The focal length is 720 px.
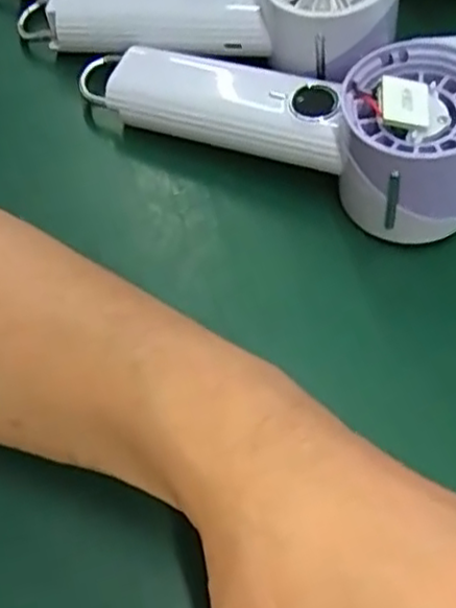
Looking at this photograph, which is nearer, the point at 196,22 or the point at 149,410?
the point at 149,410

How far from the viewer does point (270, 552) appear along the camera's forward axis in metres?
0.186

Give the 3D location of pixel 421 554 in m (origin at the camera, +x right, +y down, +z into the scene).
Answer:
(0.046, 0.059, 0.177)

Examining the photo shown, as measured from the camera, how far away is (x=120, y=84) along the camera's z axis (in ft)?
1.112

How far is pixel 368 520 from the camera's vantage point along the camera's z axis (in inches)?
7.24

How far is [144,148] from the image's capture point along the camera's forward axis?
360 mm

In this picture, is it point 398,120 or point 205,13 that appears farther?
point 205,13

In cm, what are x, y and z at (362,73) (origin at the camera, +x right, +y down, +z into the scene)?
(5.6, -9.6, 30.0)

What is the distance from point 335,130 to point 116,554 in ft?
0.620

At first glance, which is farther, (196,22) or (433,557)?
(196,22)

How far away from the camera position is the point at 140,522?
273 mm

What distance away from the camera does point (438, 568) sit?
174mm

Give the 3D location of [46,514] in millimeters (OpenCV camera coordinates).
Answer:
(-69, 80, 276)

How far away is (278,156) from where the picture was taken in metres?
0.327

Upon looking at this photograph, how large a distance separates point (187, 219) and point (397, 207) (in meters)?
0.097

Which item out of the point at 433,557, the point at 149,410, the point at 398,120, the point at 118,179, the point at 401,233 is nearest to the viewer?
the point at 433,557

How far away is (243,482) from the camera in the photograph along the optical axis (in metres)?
0.194

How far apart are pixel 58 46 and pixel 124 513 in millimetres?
238

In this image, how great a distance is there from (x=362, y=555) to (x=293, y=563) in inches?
0.67

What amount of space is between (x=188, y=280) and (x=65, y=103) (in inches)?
5.64

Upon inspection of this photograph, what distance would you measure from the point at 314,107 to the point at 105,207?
11.1cm

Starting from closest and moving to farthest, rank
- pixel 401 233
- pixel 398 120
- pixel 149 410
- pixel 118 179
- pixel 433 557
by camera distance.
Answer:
pixel 433 557, pixel 149 410, pixel 398 120, pixel 401 233, pixel 118 179

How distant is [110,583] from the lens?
26.4 centimetres
